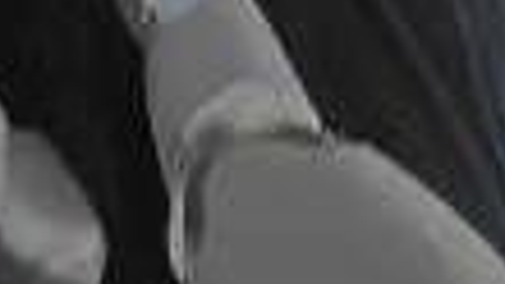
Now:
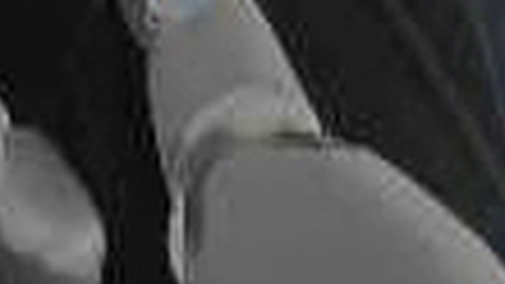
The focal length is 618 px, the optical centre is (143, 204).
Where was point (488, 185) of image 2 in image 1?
[475, 180]
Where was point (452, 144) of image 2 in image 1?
[434, 134]
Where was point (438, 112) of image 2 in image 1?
[421, 101]
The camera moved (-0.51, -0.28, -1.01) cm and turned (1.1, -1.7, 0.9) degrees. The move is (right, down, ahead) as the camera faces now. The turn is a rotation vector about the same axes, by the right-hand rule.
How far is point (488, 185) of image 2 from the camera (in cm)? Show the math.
Same point in image 1: (475, 180)
Lens distortion: too large to triangulate
Depth by eye ≈ 135.6 cm
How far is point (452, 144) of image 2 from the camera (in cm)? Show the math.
Same point in image 1: (434, 134)
Lens distortion: too large to triangulate
Depth by eye ≈ 126.2 cm
